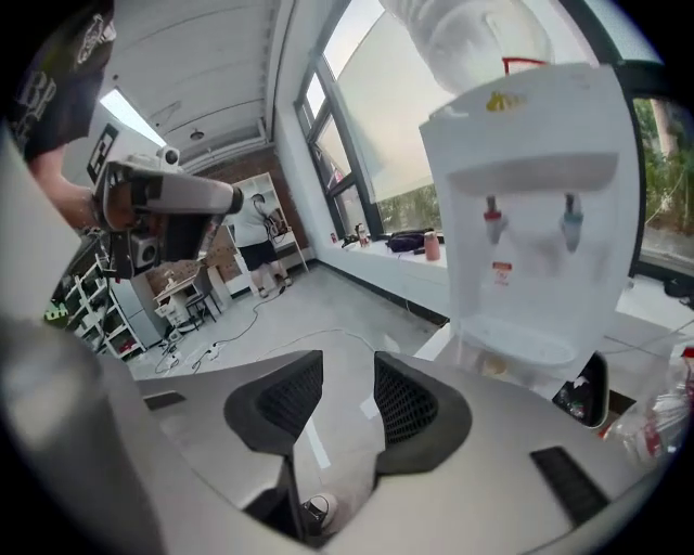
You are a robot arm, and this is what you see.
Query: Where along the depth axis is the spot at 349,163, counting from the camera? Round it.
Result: 1.4 m
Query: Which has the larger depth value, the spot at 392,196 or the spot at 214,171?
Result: the spot at 214,171
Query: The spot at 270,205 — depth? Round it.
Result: 2.6 m
